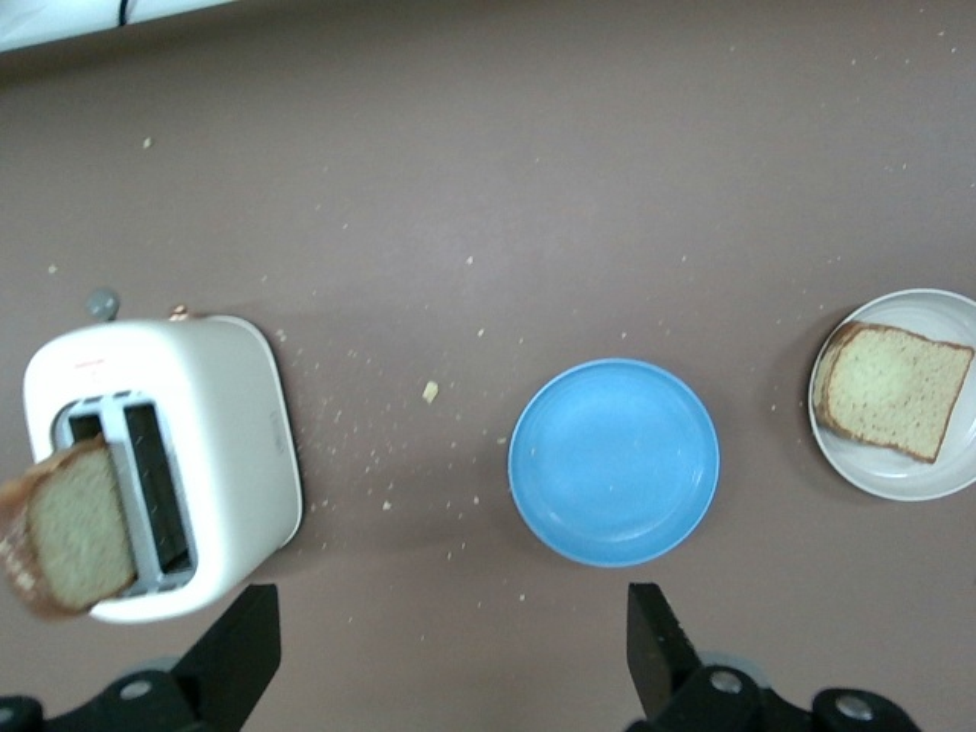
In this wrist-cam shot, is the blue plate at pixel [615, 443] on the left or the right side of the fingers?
right
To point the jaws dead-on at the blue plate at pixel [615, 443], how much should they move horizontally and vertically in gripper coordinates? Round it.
13 cm right; 4 cm down
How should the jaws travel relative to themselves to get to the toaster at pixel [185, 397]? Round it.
21 cm left; 2 cm up; 26 cm forward
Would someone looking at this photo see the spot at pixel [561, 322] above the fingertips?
yes
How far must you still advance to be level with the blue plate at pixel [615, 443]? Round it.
40 cm
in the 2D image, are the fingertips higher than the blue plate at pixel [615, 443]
no
